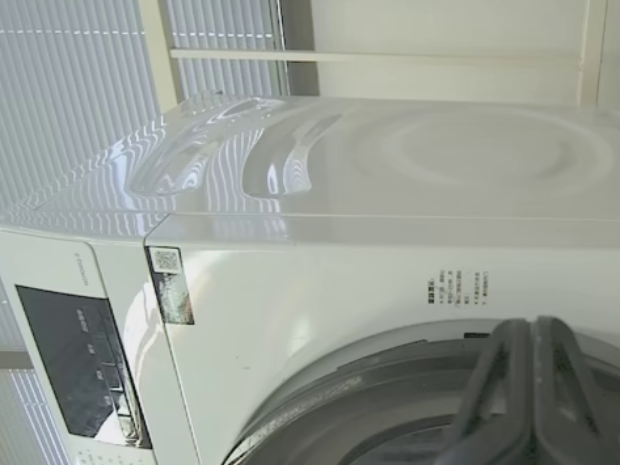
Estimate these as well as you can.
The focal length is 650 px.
Input: What's the range from the camera to the spot at pixel (x=100, y=333)? Roughly is fine.
Output: 552mm
Input: What's the range from the camera to the spot at pixel (x=468, y=260)? Roughly is fine.
Output: 430mm
Input: What's the range from the camera to the spot at pixel (x=522, y=21)? Roughly is fine.
Output: 1028mm
Input: What's the range from the camera to the spot at pixel (x=553, y=34)? Roughly is fine.
Output: 1020mm
Input: What's the range from the camera to the spot at pixel (x=371, y=180)? Roughly is fine.
Output: 542mm
Input: What's the range from the camera to the spot at pixel (x=21, y=258)? Roughly is fine.
Output: 542mm
